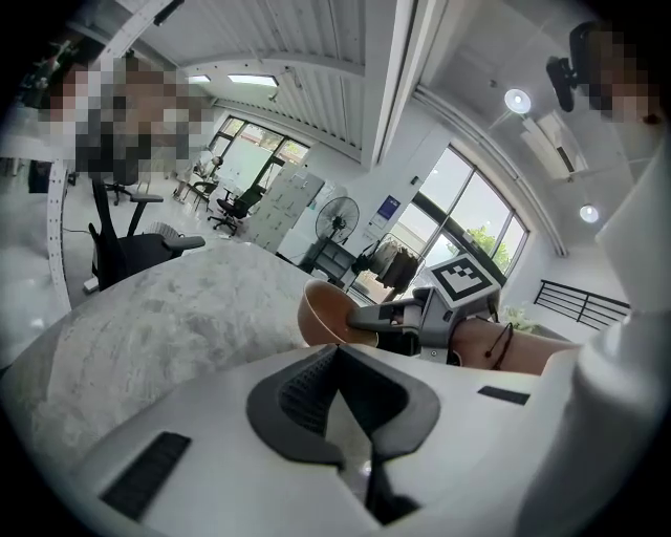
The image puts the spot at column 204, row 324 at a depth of 0.14 meters.
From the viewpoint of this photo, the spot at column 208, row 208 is 2.96 meters away.
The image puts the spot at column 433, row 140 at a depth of 2.69 meters.
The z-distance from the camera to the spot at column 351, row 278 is 3.28 meters.
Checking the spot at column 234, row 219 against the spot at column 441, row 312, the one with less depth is the spot at column 441, row 312.
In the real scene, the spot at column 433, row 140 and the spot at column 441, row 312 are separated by 4.46 meters, point to point.
